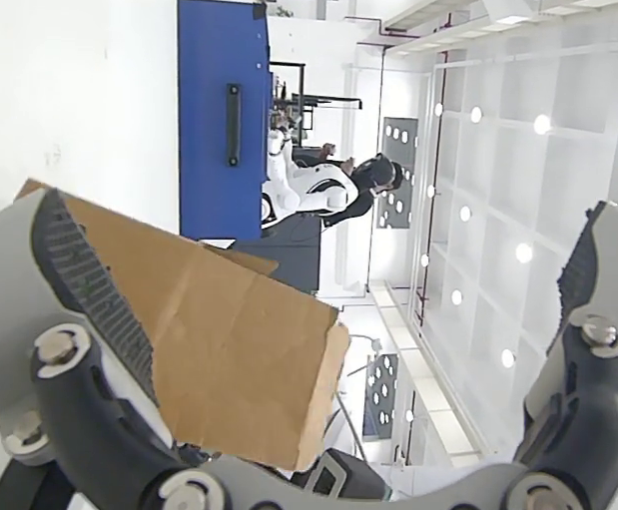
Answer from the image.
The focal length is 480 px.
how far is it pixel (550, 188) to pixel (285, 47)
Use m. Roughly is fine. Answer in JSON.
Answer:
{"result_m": 4.3}
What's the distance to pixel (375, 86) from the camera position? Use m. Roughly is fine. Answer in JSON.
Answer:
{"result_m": 7.2}
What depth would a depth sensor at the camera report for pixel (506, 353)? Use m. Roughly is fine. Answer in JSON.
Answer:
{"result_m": 6.5}
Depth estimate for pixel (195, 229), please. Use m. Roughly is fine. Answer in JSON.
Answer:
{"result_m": 0.8}
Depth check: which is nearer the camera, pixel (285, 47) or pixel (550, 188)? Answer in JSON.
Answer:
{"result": "pixel (550, 188)"}
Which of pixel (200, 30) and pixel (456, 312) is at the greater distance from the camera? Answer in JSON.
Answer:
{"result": "pixel (456, 312)"}
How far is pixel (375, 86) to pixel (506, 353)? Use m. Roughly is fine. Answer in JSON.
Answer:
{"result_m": 4.4}
